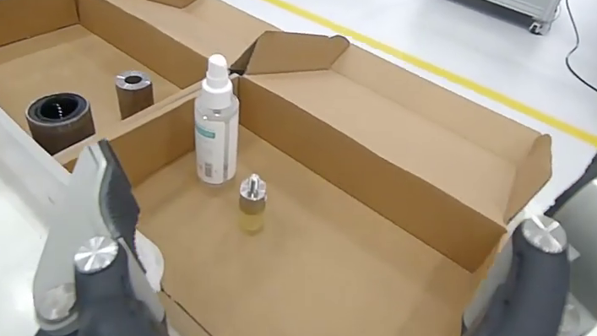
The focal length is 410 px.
### how wide would u say the small white bottle is
(Unit: m)
Approx. 0.038 meters

